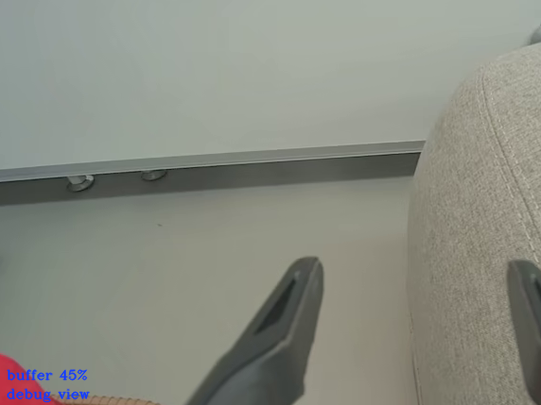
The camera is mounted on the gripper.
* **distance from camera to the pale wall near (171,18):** 0.565 meters
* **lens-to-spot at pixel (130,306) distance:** 0.619 meters
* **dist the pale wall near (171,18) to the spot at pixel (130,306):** 0.340 meters
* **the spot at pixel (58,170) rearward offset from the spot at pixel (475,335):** 0.545 meters
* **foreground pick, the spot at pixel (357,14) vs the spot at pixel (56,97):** the spot at pixel (357,14)
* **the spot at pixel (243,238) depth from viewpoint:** 0.665 meters
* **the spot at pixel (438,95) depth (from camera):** 0.585 meters
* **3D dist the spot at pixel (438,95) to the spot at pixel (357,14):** 0.148 meters
